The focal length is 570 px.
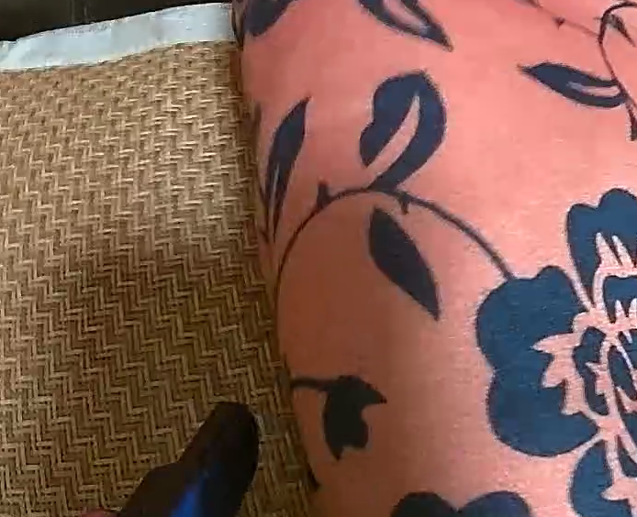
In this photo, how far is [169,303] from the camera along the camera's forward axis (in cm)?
18.2

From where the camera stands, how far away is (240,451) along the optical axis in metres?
0.11

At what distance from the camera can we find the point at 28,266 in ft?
0.60

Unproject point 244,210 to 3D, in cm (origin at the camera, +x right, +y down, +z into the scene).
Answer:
(-2.7, -1.7, 20.4)

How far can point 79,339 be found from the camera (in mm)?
172

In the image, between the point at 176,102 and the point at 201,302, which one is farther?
the point at 176,102

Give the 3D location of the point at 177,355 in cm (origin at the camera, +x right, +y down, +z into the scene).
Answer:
(-4.5, 3.0, 17.3)

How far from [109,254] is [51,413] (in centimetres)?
5.8

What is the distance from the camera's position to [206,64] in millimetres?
247

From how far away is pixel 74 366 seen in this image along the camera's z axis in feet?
0.55

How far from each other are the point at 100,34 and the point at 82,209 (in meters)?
0.12

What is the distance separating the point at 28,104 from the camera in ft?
0.75

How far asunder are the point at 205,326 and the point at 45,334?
0.06 meters

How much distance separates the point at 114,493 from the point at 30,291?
75 millimetres

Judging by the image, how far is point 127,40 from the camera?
26.2 centimetres

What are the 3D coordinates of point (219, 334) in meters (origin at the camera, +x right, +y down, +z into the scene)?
(-0.032, 0.024, 0.178)

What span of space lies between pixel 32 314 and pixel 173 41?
6.02 inches

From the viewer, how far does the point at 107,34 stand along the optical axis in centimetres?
26.5

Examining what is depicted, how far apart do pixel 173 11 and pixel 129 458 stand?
0.23 m
